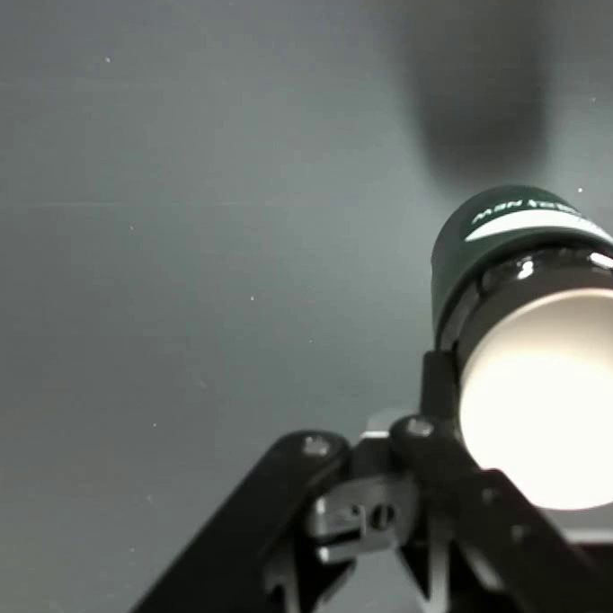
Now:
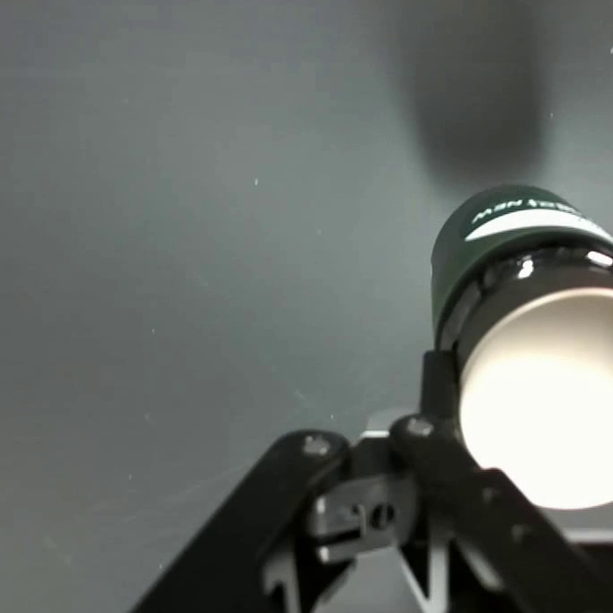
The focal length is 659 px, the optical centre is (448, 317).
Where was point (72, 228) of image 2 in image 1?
[81, 339]
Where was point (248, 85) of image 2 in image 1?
[245, 220]
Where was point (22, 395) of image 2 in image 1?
[33, 480]
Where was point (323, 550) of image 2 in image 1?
on the gripper
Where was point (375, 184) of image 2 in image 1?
[362, 303]
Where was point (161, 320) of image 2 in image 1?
[164, 417]
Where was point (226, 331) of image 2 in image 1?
[225, 426]
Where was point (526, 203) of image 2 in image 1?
moved
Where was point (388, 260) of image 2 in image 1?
[375, 367]
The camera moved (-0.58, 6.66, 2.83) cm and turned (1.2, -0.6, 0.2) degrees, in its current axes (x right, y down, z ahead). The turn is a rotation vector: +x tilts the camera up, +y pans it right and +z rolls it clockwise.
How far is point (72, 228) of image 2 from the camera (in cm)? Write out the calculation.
Match in image 1: (81, 339)
Lens distortion: small
With the camera's turn undone = (81, 339) rotated by (-1.2, 0.6, -0.2) degrees = (90, 354)
Disparity in y = 354 - 228 = 126 px
Pixels from centre = 354 - 317 = 37 px
Depth = (focal length * move down - pixels from centre * move ahead) / disparity = (659 * 6.66 - 37 * 2.83) / 126 = (4388.94 - 104.71) / 126 = 4284.23 / 126 = 34.0 cm
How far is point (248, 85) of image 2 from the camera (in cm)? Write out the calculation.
Match in image 1: (245, 220)
Lens distortion: small
With the camera's turn undone = (245, 220) rotated by (-1.2, 0.6, -0.2) degrees = (253, 235)
Disparity in y = 235 - 85 = 150 px
Pixels from centre = 235 - 317 = -82 px
Depth = (focal length * move down - pixels from centre * move ahead) / disparity = (659 * 6.66 - (-82) * 2.83) / 150 = (4388.94 - (-232.06)) / 150 = 4621 / 150 = 30.8 cm
